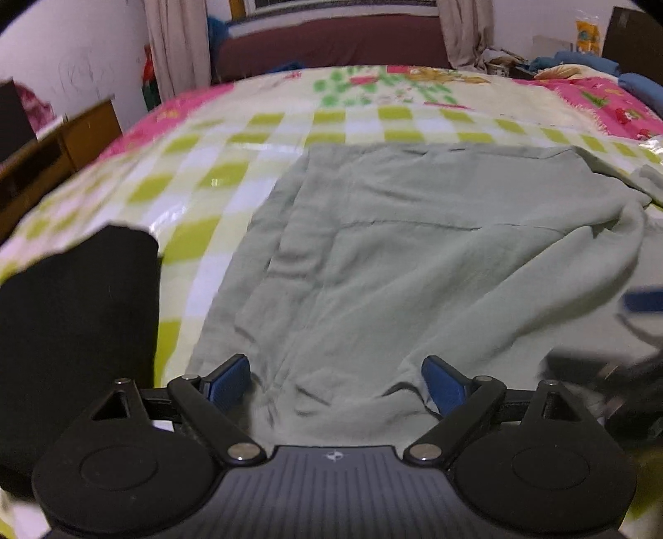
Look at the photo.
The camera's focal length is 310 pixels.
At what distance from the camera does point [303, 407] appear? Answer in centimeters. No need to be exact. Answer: 14 centimeters, roughly.
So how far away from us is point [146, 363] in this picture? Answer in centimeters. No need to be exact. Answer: It's roughly 16 centimeters from the lens.
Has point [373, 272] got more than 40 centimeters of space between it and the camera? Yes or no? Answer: no
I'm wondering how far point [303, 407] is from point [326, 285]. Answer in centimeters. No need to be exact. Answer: Estimated: 8 centimeters.
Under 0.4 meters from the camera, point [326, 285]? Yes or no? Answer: yes
